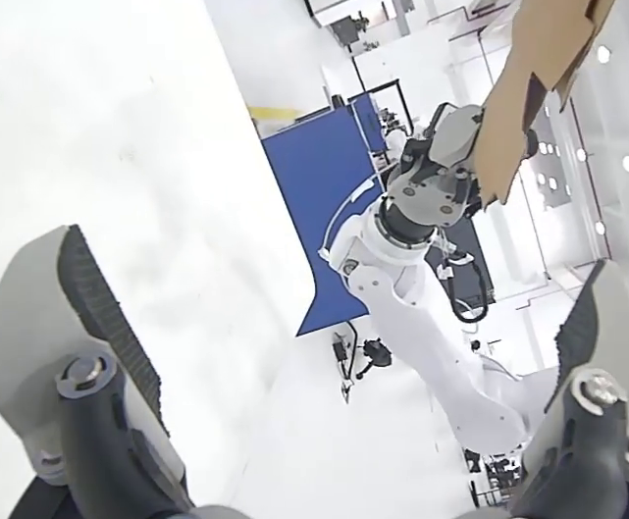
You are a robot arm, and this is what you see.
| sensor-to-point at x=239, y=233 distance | 59.6cm. |
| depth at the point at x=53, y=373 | 8.6cm. |
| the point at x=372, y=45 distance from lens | 743.0cm. |
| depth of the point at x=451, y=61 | 717.2cm. |
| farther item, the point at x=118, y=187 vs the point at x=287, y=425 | The point at x=287, y=425. |
